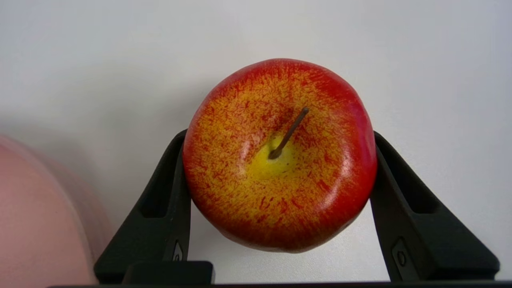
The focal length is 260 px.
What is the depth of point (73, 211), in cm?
14.8
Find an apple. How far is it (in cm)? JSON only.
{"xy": [281, 196], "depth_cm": 8.1}
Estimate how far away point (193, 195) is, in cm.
9.0
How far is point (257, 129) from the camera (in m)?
0.087
